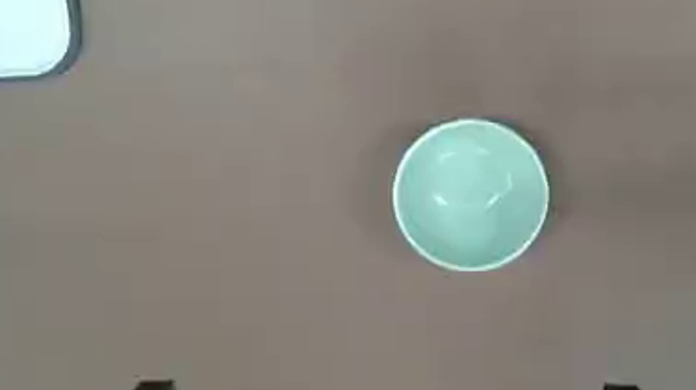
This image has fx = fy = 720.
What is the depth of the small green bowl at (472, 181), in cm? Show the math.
Real size ≈ 12.8 cm
Edge pixels: (392, 195), (548, 195)
Size in the image = 548 - 392 = 156 px
Depth = focal length · real size / size in the image = 720 · 12.8 / 156 = 59.1 cm
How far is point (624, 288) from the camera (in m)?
0.627
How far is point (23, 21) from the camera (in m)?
0.595
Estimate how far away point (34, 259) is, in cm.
63.5
